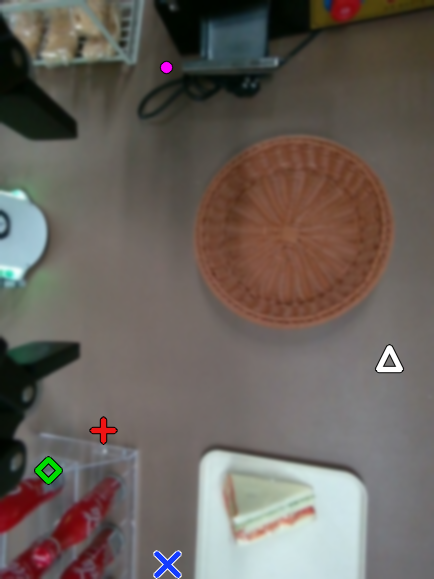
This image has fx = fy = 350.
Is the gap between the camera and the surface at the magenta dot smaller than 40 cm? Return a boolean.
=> false
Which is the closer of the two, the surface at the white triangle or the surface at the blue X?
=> the surface at the white triangle
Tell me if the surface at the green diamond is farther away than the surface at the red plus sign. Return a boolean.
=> false
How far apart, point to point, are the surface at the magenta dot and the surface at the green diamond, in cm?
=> around 74.9 cm
